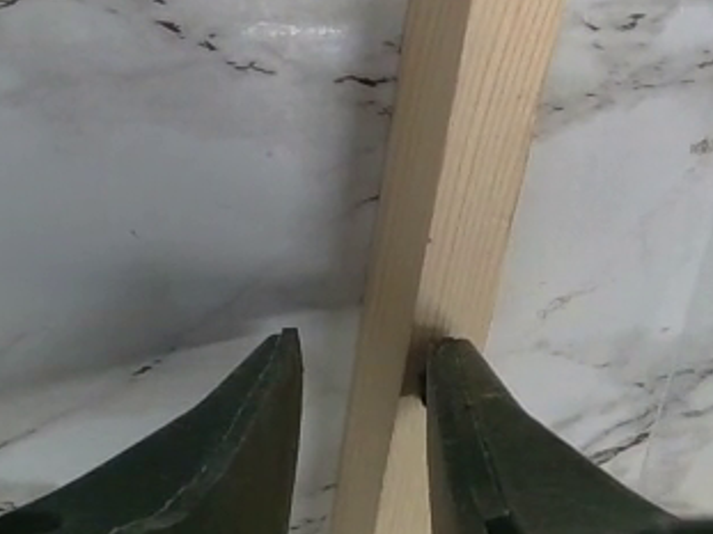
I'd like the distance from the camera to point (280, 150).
14.3 cm
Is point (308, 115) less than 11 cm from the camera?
no
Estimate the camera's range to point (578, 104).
15.9 cm
